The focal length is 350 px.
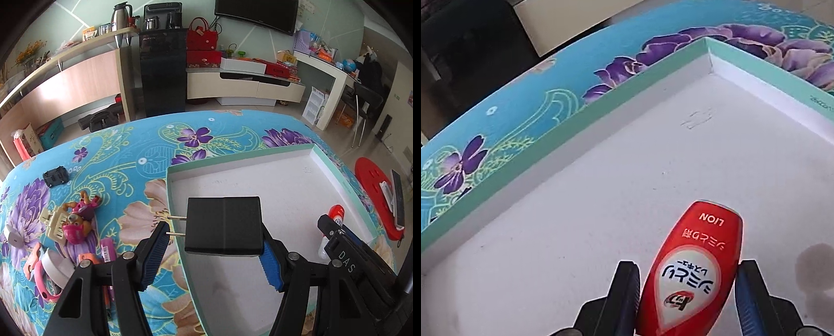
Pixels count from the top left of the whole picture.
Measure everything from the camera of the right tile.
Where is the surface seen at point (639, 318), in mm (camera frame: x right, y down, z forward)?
(3, 47, 102)

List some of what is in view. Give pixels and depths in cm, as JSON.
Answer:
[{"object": "red bottle", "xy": [691, 283], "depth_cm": 10.1}]

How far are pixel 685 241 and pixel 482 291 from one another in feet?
0.523

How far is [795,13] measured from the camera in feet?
0.992

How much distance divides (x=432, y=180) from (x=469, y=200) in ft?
0.393

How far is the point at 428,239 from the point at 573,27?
1.169 meters

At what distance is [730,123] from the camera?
0.219 meters

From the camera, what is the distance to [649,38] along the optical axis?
0.334 metres

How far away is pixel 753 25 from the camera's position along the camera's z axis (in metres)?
0.296

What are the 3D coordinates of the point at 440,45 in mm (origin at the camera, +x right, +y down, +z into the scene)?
(-646, -410, 1022)

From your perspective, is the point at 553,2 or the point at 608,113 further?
the point at 553,2

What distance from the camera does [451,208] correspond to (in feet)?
0.750

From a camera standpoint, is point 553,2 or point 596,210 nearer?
point 596,210

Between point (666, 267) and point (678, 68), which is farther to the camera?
point (678, 68)

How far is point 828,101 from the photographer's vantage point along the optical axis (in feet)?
0.541

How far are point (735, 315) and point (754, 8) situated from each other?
31.3 cm

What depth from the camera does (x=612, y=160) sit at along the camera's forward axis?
0.773 feet

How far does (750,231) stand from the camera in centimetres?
16.4
